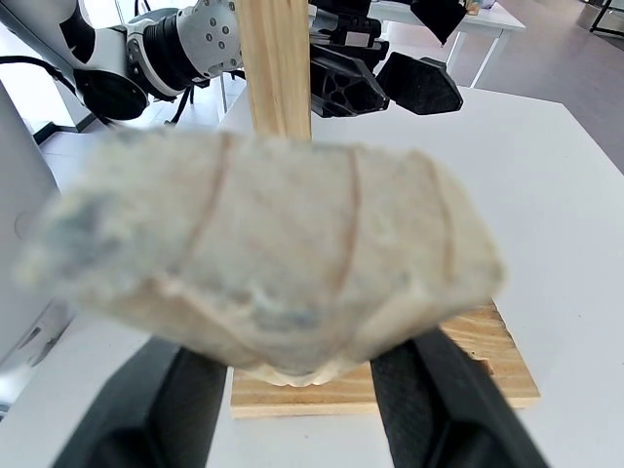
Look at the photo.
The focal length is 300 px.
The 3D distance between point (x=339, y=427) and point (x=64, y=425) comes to 18.7 centimeters.
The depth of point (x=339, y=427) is 19.5 centimeters.
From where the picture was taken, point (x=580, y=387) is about 21.9 centimeters away.
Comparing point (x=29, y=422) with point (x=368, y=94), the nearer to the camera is point (x=368, y=94).
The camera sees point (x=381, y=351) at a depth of 6.9 centimeters.
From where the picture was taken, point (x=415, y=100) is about 20.8 centimeters away.
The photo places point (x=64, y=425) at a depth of 19.9 centimeters.
